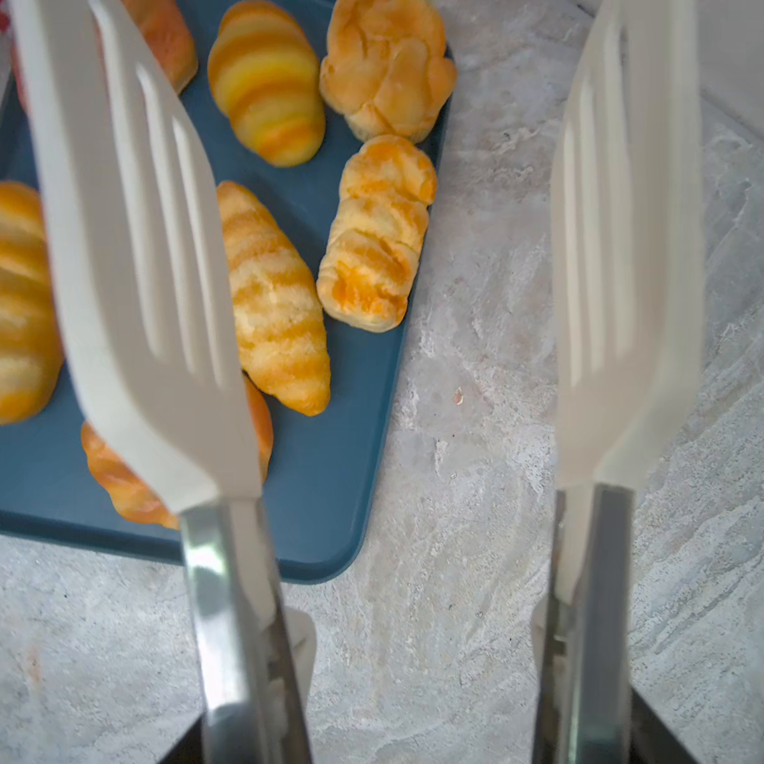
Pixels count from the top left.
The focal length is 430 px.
Input: What left-right shift would put the TCP in line with the tray at 9,481? Report lengths in cm.
Output: Left 25.0 centimeters
Input: How much does the wrist need to advance for the fingertips to be even with the tray at 9,481? Report lengths in cm.
Output: About 16.1 centimeters
